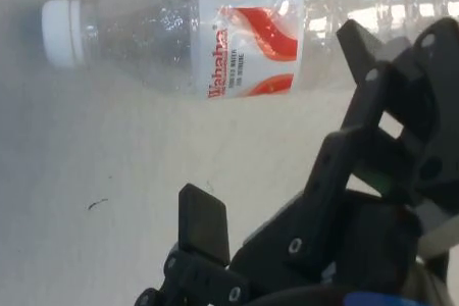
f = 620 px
the label at pixel (251, 29) z distance from camera = 28.3 cm
the white cap at pixel (60, 13) z distance from camera = 29.4 cm
the bottle at pixel (208, 23) z distance from camera = 28.1 cm
